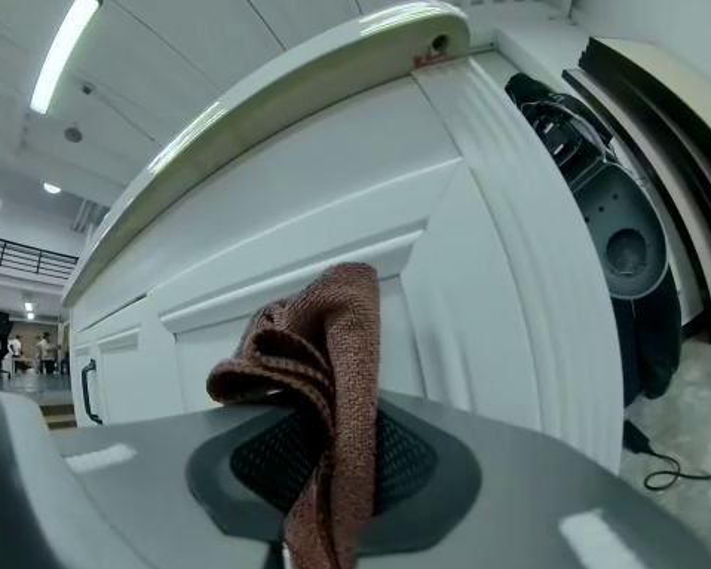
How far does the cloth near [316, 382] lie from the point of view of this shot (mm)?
82 millimeters
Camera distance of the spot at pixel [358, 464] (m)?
0.072 meters
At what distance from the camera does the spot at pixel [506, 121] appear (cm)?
10.1 centimeters
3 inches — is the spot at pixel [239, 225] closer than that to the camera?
No
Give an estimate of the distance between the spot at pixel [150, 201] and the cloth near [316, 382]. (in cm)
27.4 centimeters
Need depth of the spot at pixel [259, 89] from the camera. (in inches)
4.9 inches
